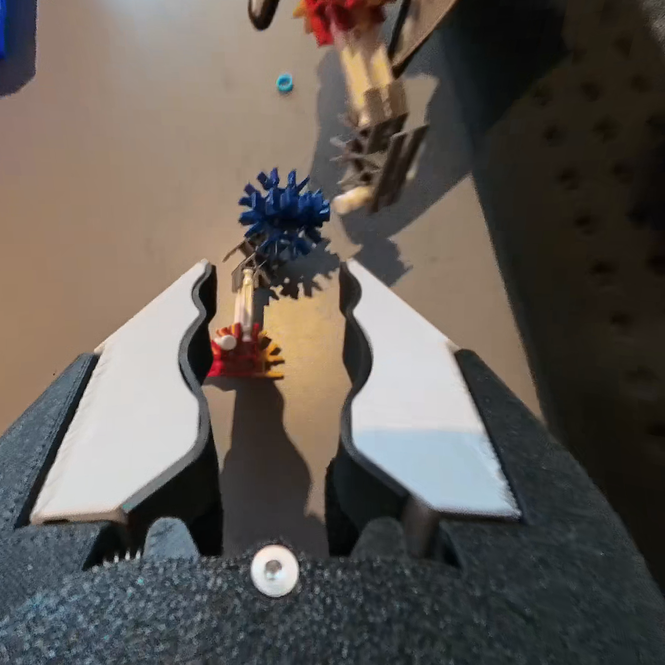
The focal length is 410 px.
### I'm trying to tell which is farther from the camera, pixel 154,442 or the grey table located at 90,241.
the grey table located at 90,241

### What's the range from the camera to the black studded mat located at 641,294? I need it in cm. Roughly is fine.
18 centimetres

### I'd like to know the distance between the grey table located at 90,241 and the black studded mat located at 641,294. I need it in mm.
259 millimetres

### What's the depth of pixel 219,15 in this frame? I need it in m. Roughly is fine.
0.23 metres

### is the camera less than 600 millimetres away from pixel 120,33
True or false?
true

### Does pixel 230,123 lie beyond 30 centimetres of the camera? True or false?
false

